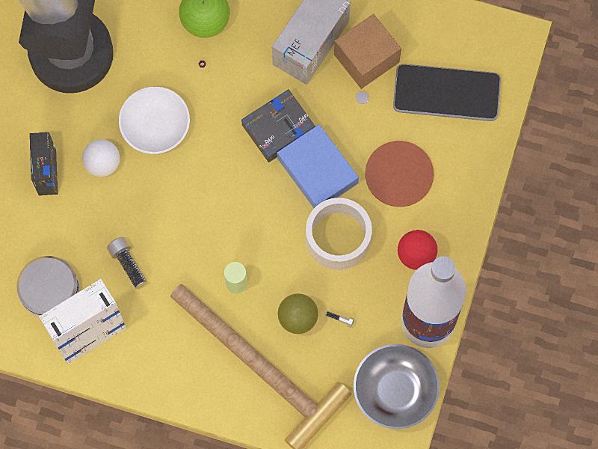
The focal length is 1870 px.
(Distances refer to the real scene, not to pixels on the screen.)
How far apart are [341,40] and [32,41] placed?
0.444 m

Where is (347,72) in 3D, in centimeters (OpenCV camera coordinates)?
(7.2, -22.3, 274.1)

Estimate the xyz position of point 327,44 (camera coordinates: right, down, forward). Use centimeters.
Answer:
(4.2, -26.1, 271.2)

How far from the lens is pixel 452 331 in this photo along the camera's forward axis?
2.616 meters

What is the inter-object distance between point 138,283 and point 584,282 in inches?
48.07

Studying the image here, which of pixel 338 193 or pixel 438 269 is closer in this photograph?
pixel 438 269

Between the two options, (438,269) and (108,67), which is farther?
(108,67)

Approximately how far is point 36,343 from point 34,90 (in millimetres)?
377

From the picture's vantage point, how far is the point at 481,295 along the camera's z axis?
11.722 feet

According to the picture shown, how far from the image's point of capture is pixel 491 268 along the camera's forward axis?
3587mm

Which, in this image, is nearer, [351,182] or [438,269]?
[438,269]

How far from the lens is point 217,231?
267.7cm

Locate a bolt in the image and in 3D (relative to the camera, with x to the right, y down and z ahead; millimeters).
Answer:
[126,260], at (-243, 51, 2641)

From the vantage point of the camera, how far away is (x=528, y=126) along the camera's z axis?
3.666 meters

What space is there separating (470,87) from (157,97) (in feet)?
1.497

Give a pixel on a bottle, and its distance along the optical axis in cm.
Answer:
[433,303], 242.8 cm

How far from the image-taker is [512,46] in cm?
275.4

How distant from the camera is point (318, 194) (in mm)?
2660

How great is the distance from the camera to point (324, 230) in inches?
105.41
